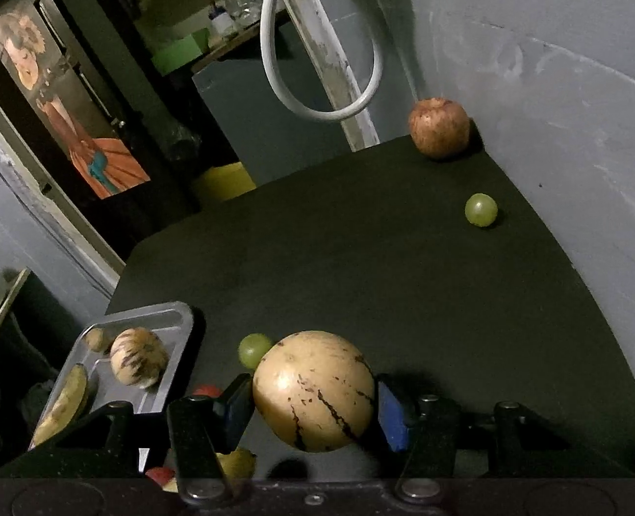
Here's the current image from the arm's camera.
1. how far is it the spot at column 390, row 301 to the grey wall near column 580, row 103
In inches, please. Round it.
about 7 inches
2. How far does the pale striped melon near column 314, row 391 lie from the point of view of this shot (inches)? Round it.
about 5 inches
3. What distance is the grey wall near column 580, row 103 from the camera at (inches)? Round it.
about 6 inches
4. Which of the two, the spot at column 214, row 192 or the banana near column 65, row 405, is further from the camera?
the spot at column 214, row 192
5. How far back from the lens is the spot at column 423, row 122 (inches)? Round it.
about 13 inches
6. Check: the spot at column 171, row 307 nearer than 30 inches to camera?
yes
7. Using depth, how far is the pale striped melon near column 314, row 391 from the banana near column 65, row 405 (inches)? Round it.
about 12 inches
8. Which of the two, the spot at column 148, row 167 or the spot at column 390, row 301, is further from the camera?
the spot at column 148, row 167
